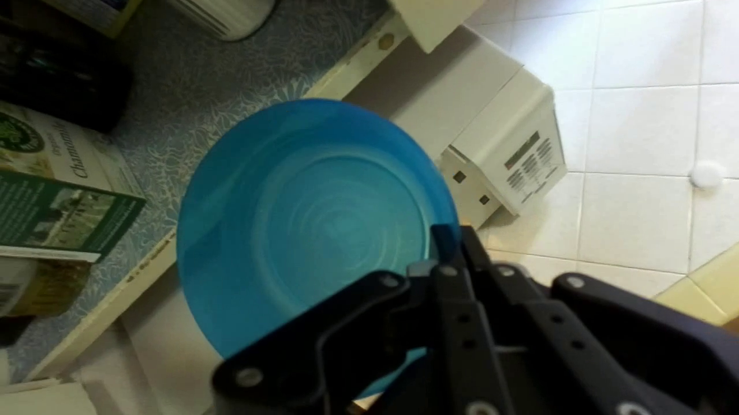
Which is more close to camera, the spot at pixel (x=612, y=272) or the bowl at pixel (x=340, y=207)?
the bowl at pixel (x=340, y=207)
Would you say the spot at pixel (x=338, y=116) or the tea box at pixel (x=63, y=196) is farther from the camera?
the tea box at pixel (x=63, y=196)
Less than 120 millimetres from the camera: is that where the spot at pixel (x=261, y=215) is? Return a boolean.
false
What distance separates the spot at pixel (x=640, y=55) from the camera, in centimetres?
~52.3 centimetres
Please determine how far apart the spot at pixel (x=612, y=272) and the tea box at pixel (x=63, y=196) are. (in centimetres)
~52.7 centimetres
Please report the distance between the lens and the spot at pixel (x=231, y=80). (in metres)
~0.294 metres
